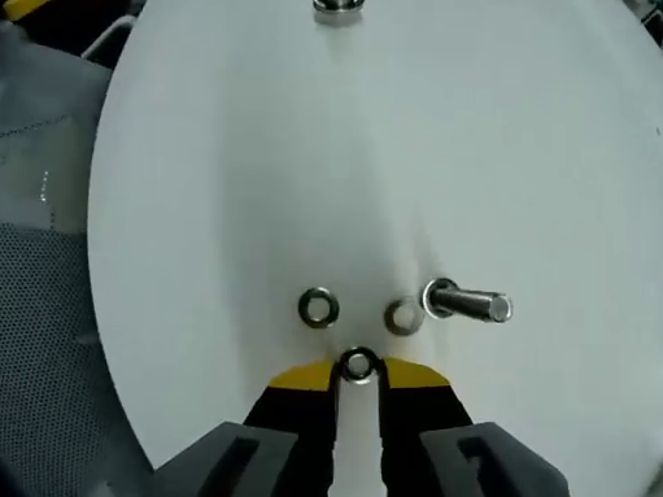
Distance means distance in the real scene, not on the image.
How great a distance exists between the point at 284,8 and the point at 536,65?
206 millimetres

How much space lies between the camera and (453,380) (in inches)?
4.57

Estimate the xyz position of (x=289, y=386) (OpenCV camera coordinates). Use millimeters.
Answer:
(-14, 45, 82)

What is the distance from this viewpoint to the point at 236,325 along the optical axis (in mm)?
127

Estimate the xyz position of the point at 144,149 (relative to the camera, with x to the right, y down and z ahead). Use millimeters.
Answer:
(-126, -64, 143)

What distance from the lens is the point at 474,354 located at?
11.7 centimetres

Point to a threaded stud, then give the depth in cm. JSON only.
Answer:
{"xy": [466, 303], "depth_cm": 8.2}

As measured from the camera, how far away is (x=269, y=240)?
13.0 centimetres

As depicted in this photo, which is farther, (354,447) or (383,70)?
(383,70)

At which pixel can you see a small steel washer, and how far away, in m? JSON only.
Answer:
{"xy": [358, 363], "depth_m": 0.120}

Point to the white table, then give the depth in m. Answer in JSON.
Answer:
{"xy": [498, 123], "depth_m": 0.129}

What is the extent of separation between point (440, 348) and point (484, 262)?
48 mm

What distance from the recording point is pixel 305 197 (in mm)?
131

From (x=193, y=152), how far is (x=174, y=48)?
0.123 metres

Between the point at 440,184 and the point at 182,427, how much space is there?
0.667 feet

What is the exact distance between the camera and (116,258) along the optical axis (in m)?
0.136

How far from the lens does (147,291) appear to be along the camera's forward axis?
13.2cm

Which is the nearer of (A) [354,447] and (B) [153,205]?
(A) [354,447]

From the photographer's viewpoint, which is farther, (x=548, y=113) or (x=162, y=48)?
(x=162, y=48)

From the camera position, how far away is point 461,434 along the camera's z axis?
52mm
